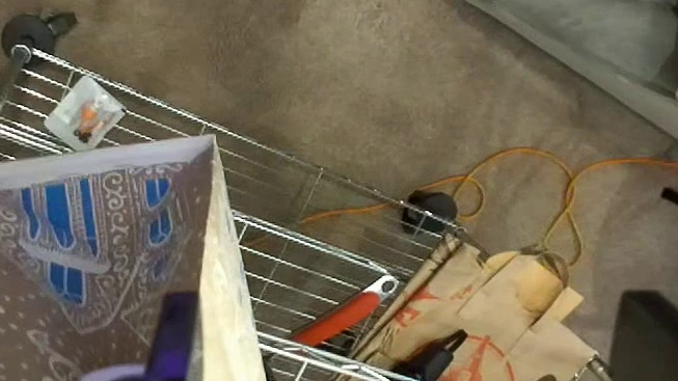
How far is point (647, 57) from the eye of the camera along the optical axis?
125.1cm

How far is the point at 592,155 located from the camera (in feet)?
5.98

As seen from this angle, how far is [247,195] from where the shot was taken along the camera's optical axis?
1.63 meters

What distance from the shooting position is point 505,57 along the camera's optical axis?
1.69 meters

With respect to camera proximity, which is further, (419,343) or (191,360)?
(419,343)

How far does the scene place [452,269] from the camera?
98.6 cm

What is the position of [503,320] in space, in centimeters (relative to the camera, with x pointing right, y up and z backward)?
(22.2, -17.8, -105.1)

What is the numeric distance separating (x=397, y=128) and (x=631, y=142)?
57.5 cm

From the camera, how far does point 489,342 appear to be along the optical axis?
105.4cm

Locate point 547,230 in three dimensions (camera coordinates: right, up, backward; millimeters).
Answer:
(492, -99, -1863)

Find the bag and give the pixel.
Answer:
(89, 259)

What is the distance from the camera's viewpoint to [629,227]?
1.93 meters

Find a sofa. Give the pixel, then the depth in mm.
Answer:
[567, 30], 1320 mm

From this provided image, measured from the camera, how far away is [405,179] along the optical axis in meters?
1.72

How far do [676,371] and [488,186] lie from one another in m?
1.66

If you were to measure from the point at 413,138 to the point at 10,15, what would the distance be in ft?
2.79

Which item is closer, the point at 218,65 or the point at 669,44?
the point at 669,44

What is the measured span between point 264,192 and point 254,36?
0.33 m
